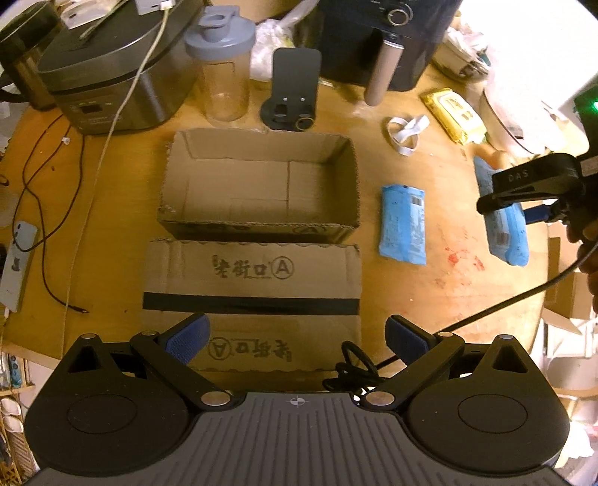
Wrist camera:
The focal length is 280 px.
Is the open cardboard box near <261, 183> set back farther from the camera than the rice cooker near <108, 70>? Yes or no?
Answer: yes
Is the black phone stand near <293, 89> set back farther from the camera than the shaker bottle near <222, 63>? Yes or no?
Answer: yes
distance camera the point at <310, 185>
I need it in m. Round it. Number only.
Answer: 0.39
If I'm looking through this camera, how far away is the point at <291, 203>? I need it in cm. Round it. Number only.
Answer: 38
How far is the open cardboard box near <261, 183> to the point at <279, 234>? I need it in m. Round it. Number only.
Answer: 0.11
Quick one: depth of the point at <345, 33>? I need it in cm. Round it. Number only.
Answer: 35
